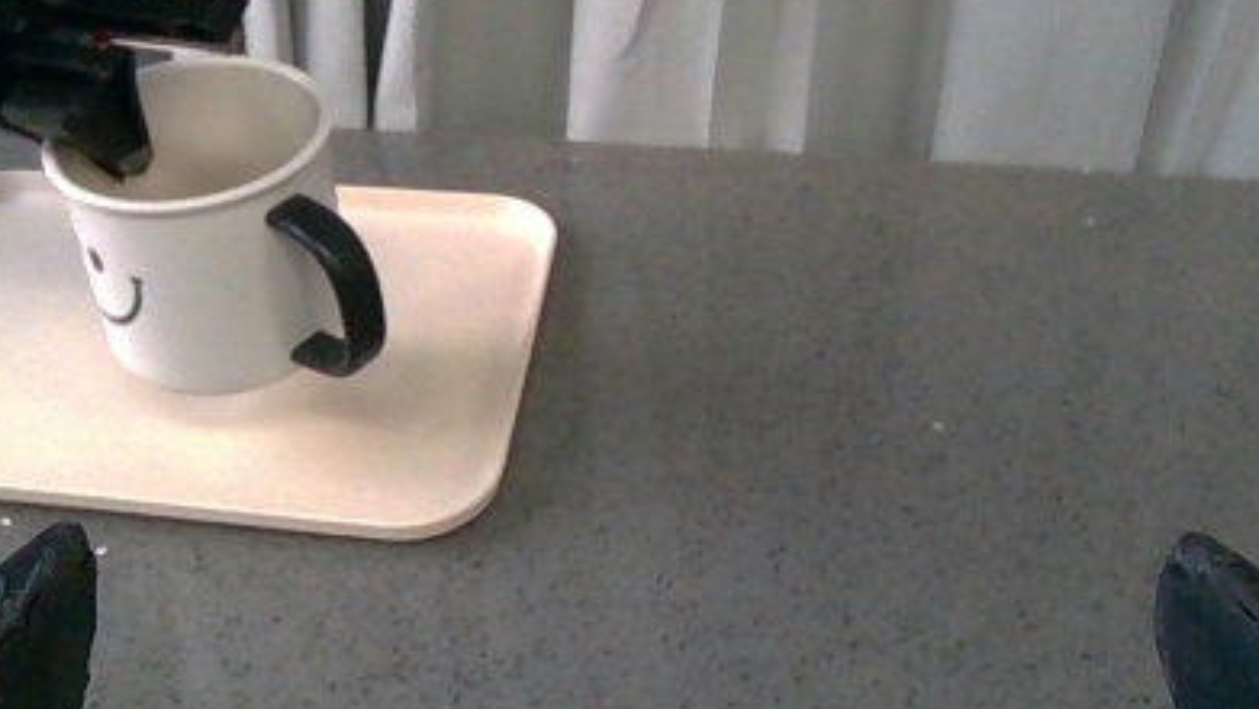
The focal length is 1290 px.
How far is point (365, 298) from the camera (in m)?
0.420
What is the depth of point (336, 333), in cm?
45.4
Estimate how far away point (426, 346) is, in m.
0.529
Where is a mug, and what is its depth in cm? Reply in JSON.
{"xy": [223, 265], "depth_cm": 41.3}
